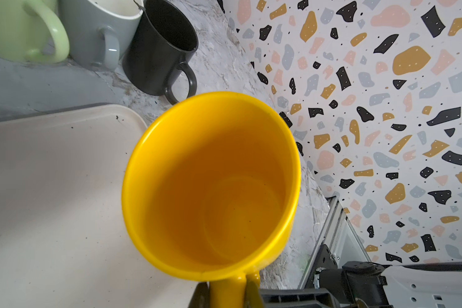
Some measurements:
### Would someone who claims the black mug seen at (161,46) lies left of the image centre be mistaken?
no

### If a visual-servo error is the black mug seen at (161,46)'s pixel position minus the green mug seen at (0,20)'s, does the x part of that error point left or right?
right

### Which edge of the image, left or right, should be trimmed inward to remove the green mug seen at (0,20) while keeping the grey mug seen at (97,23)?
left

